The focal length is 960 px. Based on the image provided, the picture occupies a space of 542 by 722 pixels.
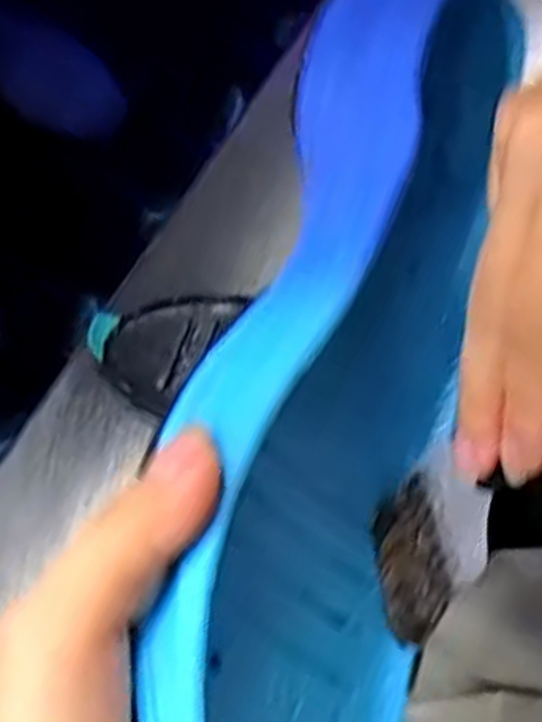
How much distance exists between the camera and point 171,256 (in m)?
0.608

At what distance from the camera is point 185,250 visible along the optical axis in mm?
608

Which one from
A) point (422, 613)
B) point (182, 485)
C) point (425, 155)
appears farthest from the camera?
point (425, 155)

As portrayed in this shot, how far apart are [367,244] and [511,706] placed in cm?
28.5

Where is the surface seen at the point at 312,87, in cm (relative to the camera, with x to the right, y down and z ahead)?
(1.2, -7.8, 28.6)

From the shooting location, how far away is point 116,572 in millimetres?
187

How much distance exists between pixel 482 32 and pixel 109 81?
0.427 meters

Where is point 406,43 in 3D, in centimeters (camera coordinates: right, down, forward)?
(3.7, -8.6, 26.9)

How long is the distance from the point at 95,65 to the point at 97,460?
30.0 cm

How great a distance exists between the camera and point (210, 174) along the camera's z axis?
2.017 ft

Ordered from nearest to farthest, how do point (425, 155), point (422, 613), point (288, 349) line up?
1. point (288, 349)
2. point (422, 613)
3. point (425, 155)

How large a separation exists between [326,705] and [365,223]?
4.87 inches

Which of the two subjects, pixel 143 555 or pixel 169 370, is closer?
pixel 143 555

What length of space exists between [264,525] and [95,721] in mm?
69

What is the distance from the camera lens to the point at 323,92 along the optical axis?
0.284 m

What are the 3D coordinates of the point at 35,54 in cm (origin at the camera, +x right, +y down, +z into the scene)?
(-16.0, -20.8, 68.9)

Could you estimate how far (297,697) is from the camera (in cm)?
22.9

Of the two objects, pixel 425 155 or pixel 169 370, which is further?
pixel 169 370

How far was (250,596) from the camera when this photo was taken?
22.1cm

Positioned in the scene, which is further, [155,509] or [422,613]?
[422,613]

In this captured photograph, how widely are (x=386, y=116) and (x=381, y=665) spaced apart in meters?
0.149

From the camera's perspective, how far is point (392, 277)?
0.299 metres

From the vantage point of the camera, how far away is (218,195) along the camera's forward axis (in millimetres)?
613
